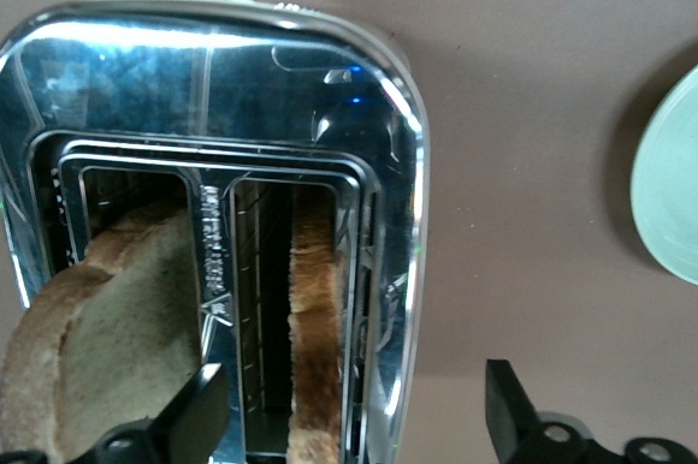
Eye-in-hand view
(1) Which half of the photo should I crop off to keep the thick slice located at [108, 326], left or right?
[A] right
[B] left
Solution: [A] right
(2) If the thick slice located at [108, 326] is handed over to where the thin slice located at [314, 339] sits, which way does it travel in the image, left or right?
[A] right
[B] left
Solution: [A] right
